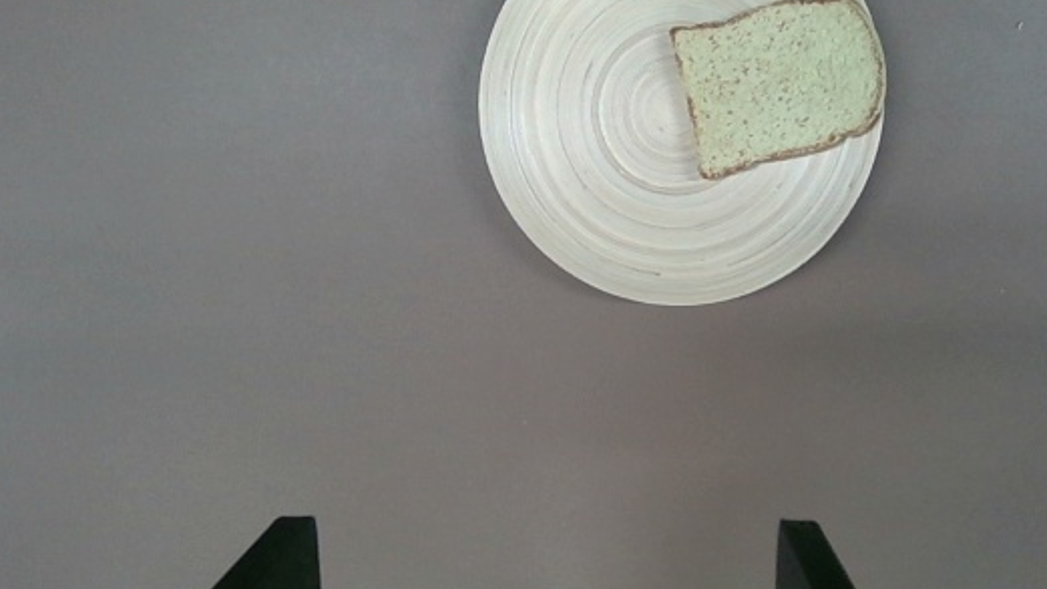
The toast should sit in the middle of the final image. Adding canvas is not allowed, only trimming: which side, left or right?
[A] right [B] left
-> B
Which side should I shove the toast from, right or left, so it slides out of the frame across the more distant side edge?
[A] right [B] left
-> A
